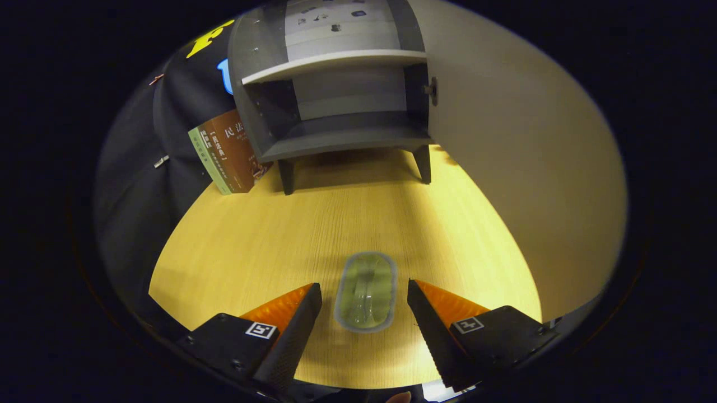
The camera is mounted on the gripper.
Let me know the depth of the wooden table near (x=252, y=240).
Options: 32.0 centimeters | 48.4 centimeters | 110.2 centimeters | 73.0 centimeters

32.0 centimeters

Which one is less deep in the scene, point (x=240, y=282) or the small grey cabinet near (x=336, y=101)?
Options: point (x=240, y=282) | the small grey cabinet near (x=336, y=101)

point (x=240, y=282)

closest to cam between point (x=489, y=129) and the brown book near (x=232, y=154)?
Options: the brown book near (x=232, y=154) | point (x=489, y=129)

point (x=489, y=129)

What's the depth to point (x=360, y=115)?
Options: 48.2 centimeters | 22.5 centimeters

48.2 centimeters

distance from camera to point (x=400, y=170)?
Options: 24.9 centimeters | 43.8 centimeters

43.8 centimeters

Say whether point (x=224, y=287) is located less than 50 centimeters from the camera that shot this.
Options: Yes | No

Yes

Quick check: how far is the brown book near (x=232, y=154) from the small grey cabinet near (x=336, y=101)?
Options: 36.3 centimeters | 78.1 centimeters | 53.3 centimeters

36.3 centimeters

